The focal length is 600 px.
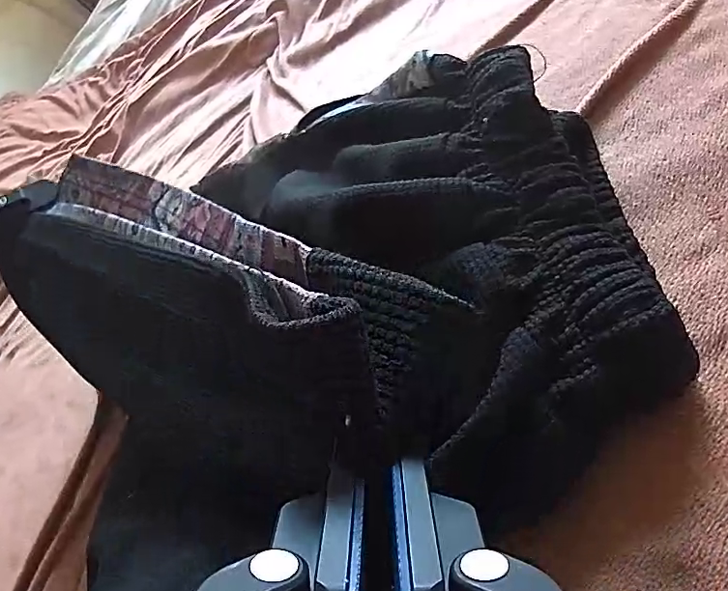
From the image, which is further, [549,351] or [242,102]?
[242,102]

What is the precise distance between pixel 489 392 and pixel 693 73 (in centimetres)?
18.9

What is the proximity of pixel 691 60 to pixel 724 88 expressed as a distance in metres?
0.030

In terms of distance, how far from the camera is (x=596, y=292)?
0.172 metres

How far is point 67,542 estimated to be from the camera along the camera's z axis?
36.2 centimetres

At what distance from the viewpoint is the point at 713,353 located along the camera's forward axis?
0.173 m

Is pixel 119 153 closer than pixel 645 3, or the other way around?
pixel 645 3

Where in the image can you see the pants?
[461,264]

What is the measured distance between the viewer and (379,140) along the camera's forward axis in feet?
0.867

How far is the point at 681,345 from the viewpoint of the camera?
16.1 cm

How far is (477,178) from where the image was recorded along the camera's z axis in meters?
0.220

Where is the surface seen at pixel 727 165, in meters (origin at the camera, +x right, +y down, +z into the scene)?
(0.142, -0.051, 0.205)

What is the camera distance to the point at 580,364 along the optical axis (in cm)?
16.8

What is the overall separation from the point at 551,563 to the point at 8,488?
19.30 inches

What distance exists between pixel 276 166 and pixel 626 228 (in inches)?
6.51

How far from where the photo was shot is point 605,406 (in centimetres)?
16.6

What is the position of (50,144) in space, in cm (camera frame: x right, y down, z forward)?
(-45.8, -22.1, 78.8)

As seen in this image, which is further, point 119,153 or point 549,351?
point 119,153
